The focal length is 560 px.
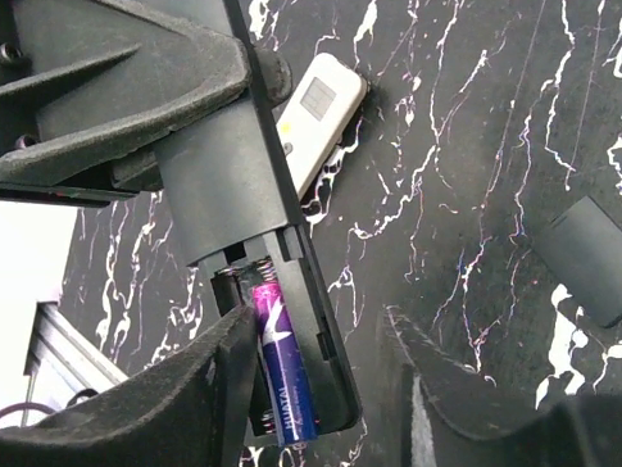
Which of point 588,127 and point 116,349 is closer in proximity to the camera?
point 588,127

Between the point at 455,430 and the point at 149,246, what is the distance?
1.708ft

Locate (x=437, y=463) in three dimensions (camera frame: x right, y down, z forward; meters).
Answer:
(0.014, 0.025, 0.059)

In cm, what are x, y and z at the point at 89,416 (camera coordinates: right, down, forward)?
(-3.0, 2.5, 7.6)

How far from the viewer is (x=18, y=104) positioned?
16.9 centimetres

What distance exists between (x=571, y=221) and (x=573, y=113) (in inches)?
2.27

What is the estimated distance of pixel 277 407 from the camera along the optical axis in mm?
139

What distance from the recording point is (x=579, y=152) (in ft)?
0.91

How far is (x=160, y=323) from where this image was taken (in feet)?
1.72

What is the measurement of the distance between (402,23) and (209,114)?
253mm

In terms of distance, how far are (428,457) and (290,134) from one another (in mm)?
346

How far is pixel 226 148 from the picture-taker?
0.506 ft

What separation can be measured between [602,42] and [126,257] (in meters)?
0.47

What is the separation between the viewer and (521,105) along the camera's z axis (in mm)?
303

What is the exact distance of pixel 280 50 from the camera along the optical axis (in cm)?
45.1

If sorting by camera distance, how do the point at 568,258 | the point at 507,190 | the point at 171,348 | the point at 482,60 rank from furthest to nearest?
the point at 171,348 → the point at 482,60 → the point at 507,190 → the point at 568,258

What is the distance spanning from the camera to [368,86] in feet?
1.25

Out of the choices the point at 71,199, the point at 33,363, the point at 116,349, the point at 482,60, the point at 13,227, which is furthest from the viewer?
the point at 33,363

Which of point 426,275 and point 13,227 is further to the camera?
point 13,227

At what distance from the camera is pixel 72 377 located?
0.64m

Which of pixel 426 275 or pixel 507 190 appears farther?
pixel 426 275

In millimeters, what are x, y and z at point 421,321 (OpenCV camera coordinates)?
(67, 53, 330)

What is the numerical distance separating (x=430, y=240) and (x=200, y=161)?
20.4 centimetres
